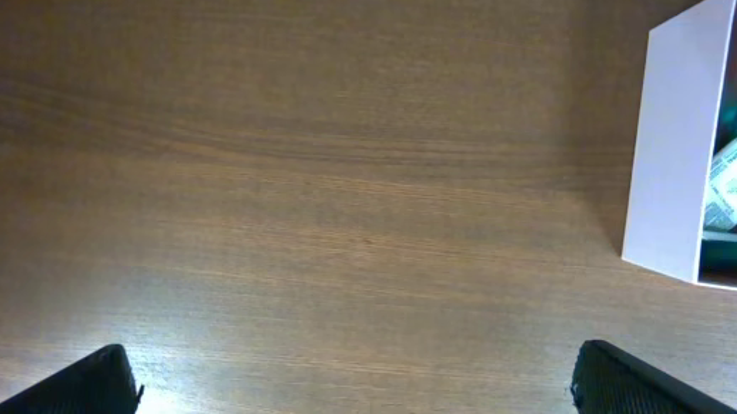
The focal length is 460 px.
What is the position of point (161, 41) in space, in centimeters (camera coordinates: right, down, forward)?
(-18.2, -14.5, 40.0)

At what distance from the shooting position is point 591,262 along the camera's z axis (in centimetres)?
39.1

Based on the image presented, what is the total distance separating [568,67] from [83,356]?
19.64 inches

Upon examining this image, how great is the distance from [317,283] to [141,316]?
165 millimetres

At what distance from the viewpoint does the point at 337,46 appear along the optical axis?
0.39 m

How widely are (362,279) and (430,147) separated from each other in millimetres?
128

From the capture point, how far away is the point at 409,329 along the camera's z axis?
15.81 inches

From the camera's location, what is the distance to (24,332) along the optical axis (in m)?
0.42

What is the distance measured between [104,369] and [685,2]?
0.47 m

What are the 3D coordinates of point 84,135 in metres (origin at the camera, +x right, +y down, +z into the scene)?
(-0.255, -0.064, 0.408)

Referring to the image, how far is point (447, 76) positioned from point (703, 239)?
23.3 centimetres

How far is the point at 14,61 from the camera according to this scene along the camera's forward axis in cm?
40.8

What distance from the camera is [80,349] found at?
1.371 feet

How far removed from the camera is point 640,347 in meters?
0.39

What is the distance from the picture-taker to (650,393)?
2.87 inches

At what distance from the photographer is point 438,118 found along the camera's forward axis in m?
0.39

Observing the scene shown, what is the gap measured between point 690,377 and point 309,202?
356 mm

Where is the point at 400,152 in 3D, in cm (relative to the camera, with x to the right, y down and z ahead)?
(2.7, -4.6, 39.4)

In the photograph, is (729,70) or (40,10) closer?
(729,70)
